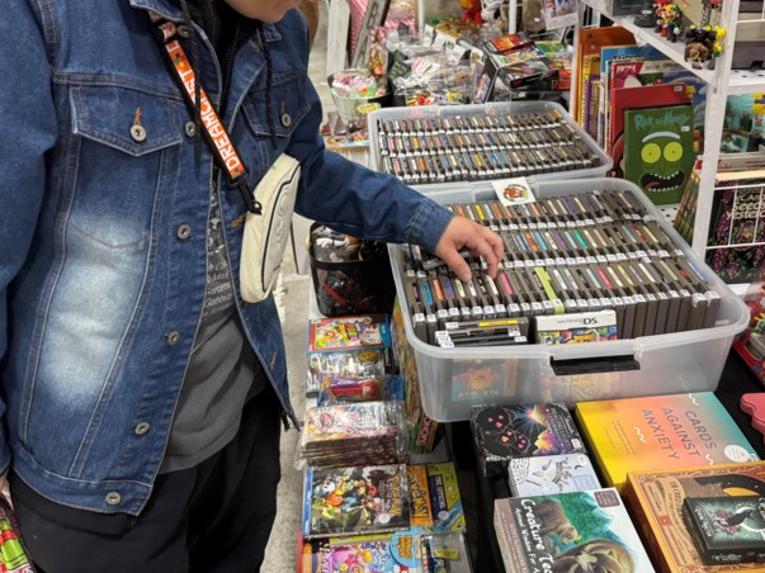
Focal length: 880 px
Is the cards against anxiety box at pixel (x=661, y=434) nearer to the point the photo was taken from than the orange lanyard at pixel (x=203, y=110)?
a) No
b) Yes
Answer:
a
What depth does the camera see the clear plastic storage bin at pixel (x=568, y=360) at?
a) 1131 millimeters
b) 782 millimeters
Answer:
a
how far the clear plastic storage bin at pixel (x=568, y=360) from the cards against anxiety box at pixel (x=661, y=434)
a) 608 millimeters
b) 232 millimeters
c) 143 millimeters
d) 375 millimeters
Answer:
c
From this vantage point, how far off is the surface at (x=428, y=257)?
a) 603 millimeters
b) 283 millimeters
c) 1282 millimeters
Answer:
c
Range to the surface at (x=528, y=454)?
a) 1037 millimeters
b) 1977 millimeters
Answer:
a
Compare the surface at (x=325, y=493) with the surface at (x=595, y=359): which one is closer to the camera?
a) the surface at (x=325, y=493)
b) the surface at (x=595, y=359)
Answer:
b
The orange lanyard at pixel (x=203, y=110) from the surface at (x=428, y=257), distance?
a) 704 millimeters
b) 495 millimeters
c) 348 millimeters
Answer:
b
